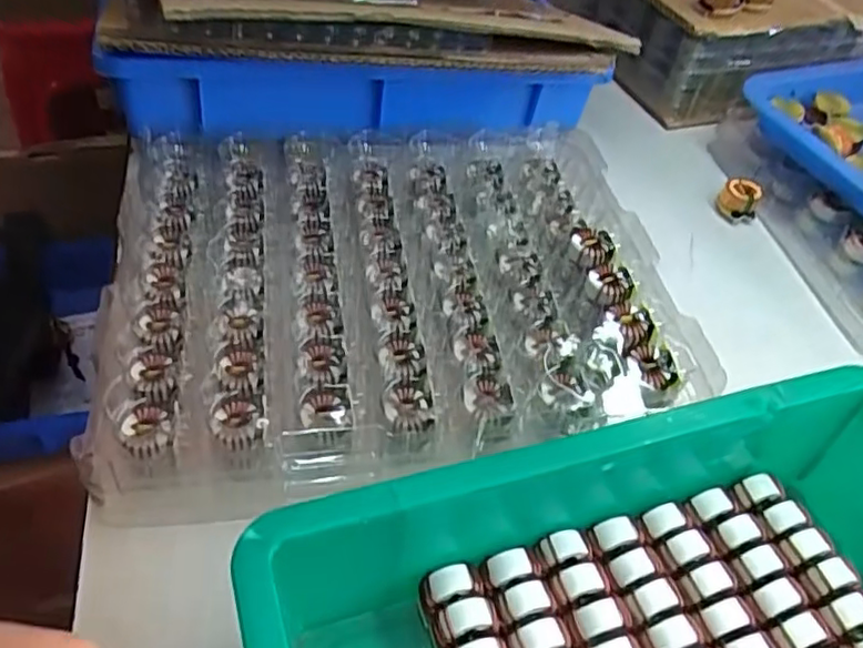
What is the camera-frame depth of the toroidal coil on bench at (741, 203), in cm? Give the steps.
Opposite edges: (715, 200), (760, 200)
Actual size across the line of sight: about 3.3 cm
Size in the image = 760 - 715 = 45 px
Focal length: about 680 px
Depth = focal length * actual size / size in the image = 680 * 3.3 / 45 = 49.9 cm
